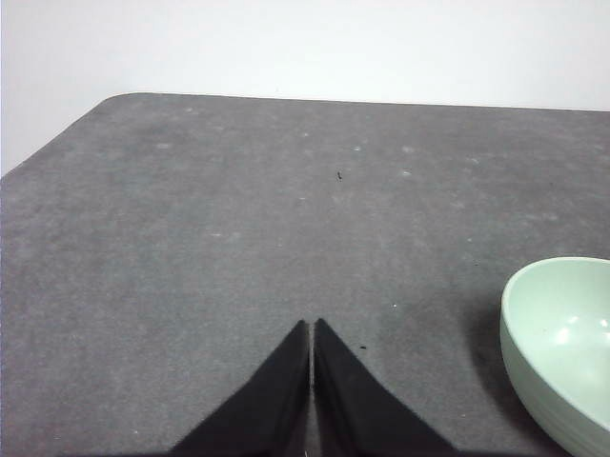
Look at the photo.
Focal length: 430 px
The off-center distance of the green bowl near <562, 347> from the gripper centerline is 15.7cm right.
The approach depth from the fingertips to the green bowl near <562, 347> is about 12.5cm.
